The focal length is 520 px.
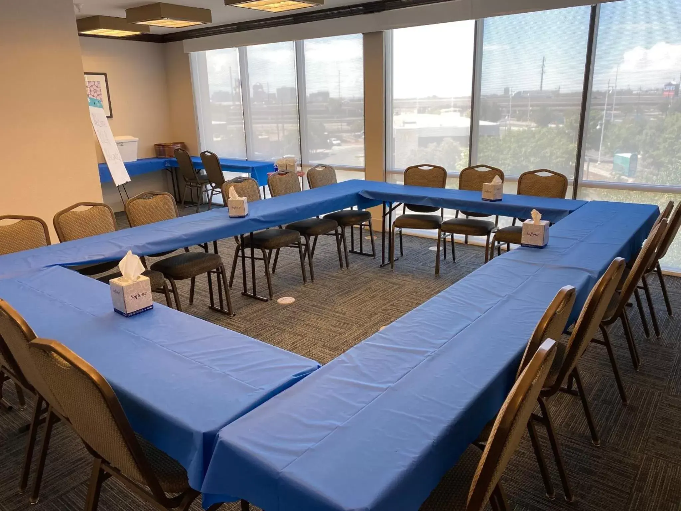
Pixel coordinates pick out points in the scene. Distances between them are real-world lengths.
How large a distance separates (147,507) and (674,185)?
4.72m

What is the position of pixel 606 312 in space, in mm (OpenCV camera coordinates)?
(1399, 300, 2717)

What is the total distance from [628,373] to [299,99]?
5.34 meters

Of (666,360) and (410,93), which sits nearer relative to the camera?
(666,360)

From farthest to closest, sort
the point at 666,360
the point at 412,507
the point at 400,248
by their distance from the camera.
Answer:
the point at 400,248 → the point at 666,360 → the point at 412,507

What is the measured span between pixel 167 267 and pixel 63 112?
2166 mm

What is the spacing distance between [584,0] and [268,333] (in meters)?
3.84

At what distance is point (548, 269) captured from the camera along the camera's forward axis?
2.62 m

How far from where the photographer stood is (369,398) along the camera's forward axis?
1.52 metres

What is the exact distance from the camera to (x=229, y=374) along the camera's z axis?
65.7 inches

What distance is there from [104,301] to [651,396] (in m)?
2.85

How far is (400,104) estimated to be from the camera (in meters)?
6.04

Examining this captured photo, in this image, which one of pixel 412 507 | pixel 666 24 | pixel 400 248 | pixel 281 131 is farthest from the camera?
pixel 281 131

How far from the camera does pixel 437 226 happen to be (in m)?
4.75

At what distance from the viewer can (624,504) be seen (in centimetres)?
206

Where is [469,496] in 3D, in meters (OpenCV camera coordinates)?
(0.32, 0.60, 1.27)

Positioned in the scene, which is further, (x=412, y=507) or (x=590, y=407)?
(x=590, y=407)

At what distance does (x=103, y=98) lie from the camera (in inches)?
297

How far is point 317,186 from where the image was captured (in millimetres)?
5367

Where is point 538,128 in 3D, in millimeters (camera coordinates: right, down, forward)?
(1973, -1260, 5137)

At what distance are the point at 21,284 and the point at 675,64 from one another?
5028 mm

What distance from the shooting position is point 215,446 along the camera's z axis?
1339mm

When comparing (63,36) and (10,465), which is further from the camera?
(63,36)
